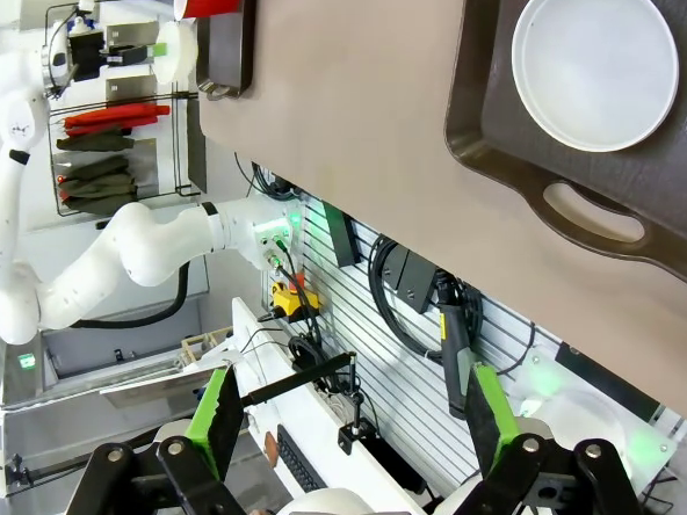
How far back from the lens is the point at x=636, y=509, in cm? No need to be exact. Approx. 6 centimeters.
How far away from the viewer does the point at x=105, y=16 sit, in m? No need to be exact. Approx. 3.12 meters.
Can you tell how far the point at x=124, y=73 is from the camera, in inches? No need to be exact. Approx. 136 inches.
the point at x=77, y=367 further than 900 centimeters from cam No.
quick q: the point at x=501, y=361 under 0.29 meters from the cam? No.
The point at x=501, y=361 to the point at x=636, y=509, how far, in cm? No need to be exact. Approx. 53 centimeters.
